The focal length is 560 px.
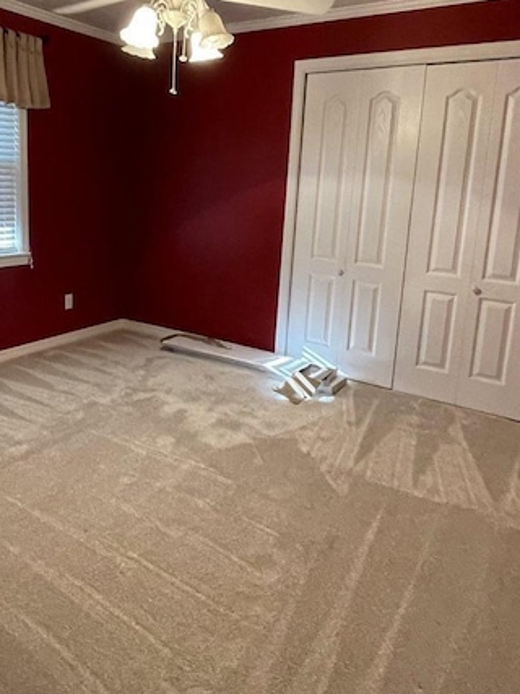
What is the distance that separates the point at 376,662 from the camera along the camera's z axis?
1.82m

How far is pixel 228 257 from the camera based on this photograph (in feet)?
14.6

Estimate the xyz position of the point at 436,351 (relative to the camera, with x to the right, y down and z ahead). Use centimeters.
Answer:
(110, 0, 380)

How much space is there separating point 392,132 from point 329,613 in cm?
287

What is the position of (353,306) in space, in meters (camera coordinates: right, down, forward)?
(0.62, -0.31, 4.02)

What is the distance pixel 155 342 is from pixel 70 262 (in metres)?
0.96

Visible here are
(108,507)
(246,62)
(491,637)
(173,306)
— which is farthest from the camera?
(173,306)

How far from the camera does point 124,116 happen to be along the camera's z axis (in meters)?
4.48

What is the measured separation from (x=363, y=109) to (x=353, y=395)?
1899 mm

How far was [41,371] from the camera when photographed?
12.4 feet

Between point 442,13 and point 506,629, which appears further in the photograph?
point 442,13

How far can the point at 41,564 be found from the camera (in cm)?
202

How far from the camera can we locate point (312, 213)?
401 cm

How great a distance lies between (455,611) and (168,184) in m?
3.63

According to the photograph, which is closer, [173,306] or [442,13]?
[442,13]

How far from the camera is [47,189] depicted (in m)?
3.98

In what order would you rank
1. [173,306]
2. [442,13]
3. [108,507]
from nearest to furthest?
[108,507] → [442,13] → [173,306]

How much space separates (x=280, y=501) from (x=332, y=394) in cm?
140

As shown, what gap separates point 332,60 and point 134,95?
1.76 m

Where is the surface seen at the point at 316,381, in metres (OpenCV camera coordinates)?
(0.35, 0.20, 3.90)

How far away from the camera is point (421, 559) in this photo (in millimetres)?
2303

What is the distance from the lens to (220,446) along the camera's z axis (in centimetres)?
301

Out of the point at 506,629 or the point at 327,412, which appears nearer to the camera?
the point at 506,629
